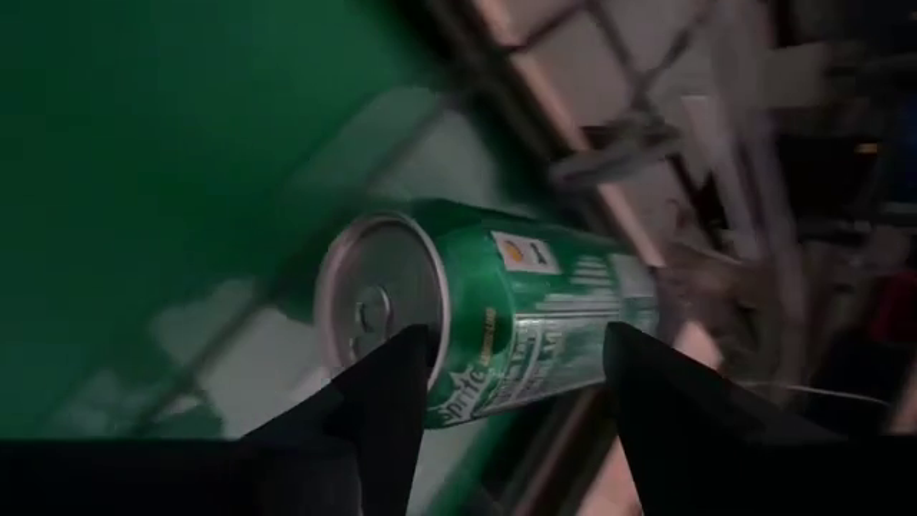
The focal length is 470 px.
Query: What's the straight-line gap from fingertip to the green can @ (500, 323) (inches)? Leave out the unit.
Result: 0.4
